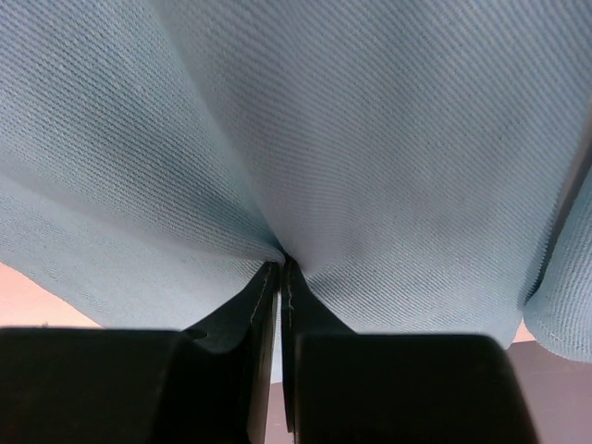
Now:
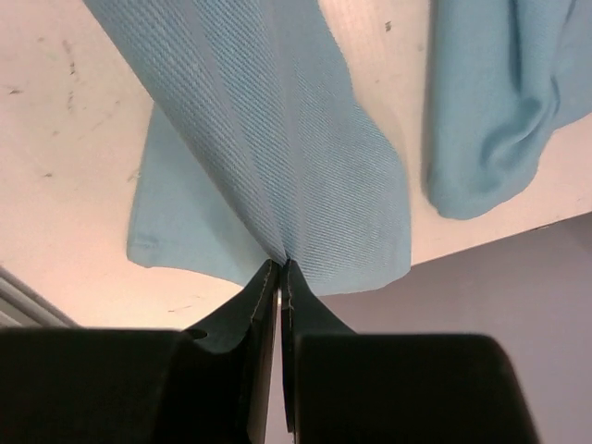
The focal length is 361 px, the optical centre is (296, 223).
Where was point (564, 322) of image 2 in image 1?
out of view
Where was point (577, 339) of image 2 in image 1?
out of view
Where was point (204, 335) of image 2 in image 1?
on the gripper
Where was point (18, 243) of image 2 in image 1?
out of view
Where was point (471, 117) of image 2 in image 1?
out of view
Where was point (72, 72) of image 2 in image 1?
out of view
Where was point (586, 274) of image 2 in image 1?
out of view
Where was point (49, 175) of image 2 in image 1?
out of view
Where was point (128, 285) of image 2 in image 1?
hidden
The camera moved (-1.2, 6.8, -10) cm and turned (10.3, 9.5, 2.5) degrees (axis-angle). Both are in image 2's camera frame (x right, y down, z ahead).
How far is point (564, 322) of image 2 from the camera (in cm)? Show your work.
Same point in image 1: out of view, so can't triangulate
Depth by eye ~ 28.0 cm
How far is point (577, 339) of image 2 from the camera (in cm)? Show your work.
Same point in image 1: out of view, so can't triangulate
Depth by eye ~ 27.0 cm
